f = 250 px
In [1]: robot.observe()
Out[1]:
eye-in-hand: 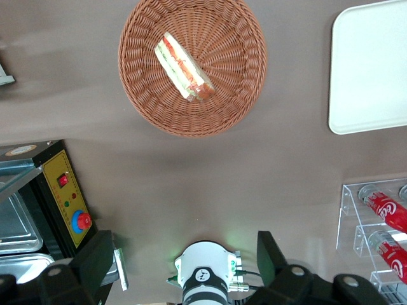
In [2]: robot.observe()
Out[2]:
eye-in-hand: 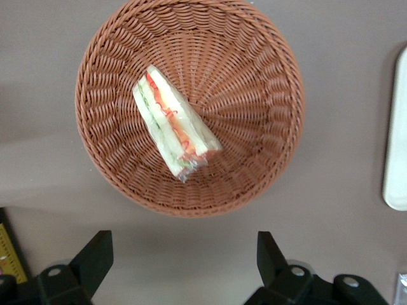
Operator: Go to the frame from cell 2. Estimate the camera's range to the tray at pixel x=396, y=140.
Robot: roughly 14.8 in
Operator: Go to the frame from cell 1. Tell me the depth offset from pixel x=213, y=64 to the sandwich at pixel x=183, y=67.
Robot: roughly -3.1 in
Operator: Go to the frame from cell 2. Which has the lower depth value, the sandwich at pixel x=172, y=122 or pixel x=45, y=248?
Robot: the sandwich at pixel x=172, y=122
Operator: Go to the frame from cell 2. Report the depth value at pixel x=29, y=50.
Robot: roughly 13.4 in
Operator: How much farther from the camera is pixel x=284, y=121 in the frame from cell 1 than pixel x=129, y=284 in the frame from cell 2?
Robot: 4.2 in
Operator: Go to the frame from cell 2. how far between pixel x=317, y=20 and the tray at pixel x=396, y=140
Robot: roughly 8.7 in
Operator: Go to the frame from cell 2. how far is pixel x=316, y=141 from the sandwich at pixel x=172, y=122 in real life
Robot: roughly 9.2 in
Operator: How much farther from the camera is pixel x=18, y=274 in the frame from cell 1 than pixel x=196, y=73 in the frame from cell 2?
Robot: 10.4 in
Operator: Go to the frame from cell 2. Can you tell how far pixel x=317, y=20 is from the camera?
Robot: roughly 12.8 in
